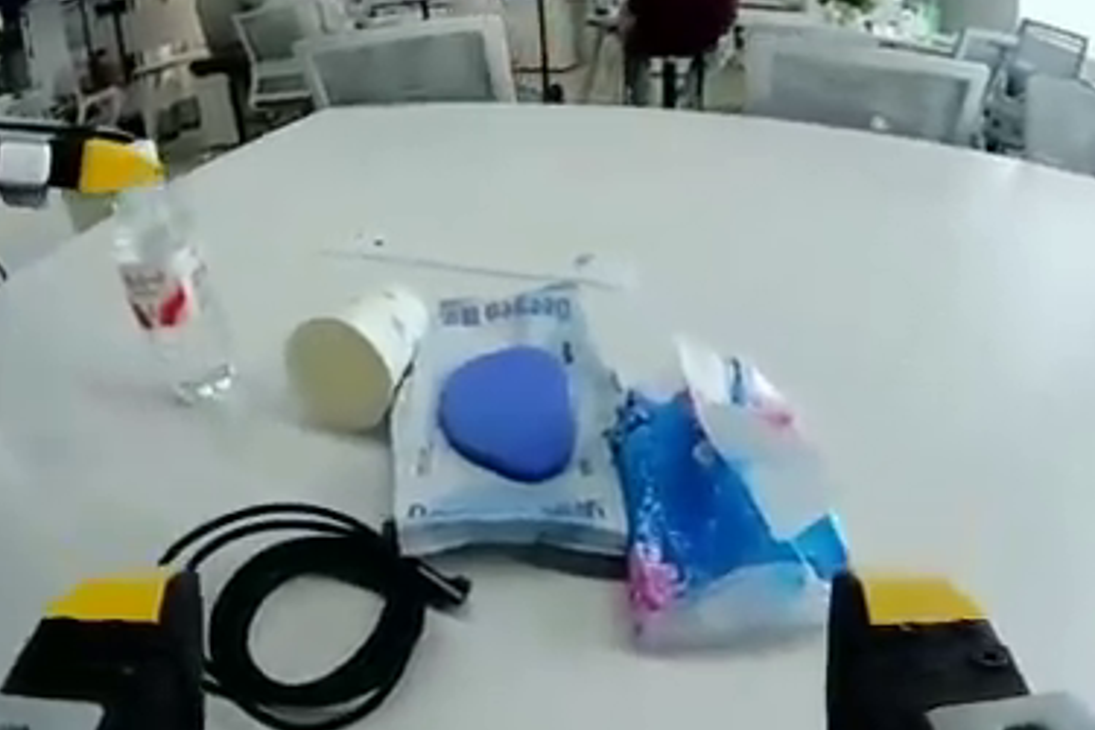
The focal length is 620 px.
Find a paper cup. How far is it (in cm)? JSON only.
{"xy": [346, 357], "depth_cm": 34.5}
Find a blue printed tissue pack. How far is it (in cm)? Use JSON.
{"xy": [716, 521], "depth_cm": 23.4}
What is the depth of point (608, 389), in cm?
36.4
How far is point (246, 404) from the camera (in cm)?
39.5
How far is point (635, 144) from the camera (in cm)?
83.4
